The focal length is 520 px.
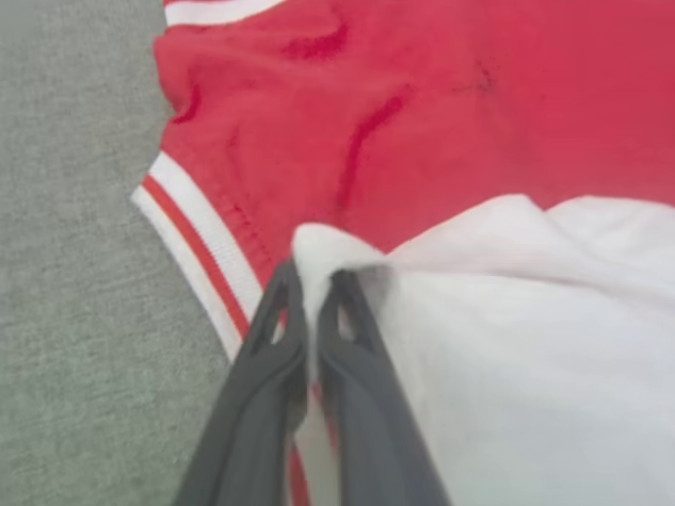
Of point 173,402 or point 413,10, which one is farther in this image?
point 413,10

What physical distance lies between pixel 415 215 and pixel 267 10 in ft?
0.324

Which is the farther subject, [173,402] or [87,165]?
[87,165]

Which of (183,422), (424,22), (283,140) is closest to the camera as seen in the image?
(183,422)

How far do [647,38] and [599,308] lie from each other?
12.4 centimetres

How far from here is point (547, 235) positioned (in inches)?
5.28

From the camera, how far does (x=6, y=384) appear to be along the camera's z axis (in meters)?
0.119

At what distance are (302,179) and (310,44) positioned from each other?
5.9 centimetres

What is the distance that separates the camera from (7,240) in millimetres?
137

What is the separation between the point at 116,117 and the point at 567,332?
14.1 cm

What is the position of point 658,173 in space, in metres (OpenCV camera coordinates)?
(0.098, -0.024, 0.156)

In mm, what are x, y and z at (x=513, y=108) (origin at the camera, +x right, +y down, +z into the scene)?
(57, -47, 167)

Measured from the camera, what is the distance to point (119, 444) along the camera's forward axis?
115 mm

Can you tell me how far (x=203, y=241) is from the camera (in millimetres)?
137

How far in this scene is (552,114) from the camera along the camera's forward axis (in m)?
0.168

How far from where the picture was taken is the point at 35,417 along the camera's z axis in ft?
0.383

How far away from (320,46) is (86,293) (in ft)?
0.354

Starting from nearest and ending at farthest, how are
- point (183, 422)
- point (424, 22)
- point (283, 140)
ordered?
point (183, 422)
point (283, 140)
point (424, 22)

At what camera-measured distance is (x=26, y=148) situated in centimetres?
15.2

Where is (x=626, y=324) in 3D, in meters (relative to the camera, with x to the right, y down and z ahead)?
(0.069, 0.017, 0.123)

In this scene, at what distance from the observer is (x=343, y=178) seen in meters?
0.144
